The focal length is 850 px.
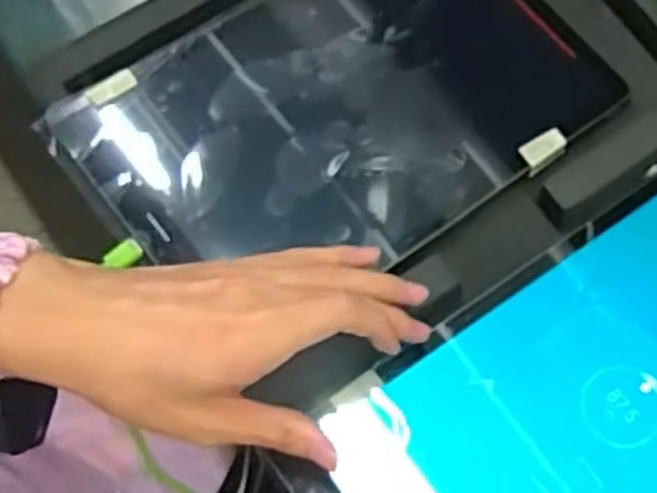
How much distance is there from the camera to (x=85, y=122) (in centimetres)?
45.3

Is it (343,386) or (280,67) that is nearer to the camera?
(343,386)

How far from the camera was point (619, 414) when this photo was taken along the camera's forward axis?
378 millimetres

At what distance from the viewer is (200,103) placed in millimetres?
456

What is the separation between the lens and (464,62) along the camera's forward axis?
467 millimetres

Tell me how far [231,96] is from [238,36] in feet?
0.122

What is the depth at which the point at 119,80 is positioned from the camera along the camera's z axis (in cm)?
46.0

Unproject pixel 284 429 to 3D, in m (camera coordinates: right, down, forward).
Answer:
(-0.016, 0.074, 0.347)

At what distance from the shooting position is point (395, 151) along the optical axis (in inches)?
17.49

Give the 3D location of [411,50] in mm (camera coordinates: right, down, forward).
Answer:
(47, -106, 473)

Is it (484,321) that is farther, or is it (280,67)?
(280,67)

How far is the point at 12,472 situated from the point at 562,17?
1.397 feet

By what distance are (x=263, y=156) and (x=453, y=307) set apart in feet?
0.406

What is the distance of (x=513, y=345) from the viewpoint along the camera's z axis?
39.9cm

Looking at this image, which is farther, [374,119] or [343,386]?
[374,119]

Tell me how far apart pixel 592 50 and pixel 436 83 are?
8.8 cm

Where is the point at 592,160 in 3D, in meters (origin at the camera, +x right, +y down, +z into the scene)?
(0.135, -0.045, 0.427)

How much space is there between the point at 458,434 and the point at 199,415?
120mm

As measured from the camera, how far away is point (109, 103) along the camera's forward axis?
45.6cm

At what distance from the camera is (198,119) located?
0.452m

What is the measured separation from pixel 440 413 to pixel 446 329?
39mm
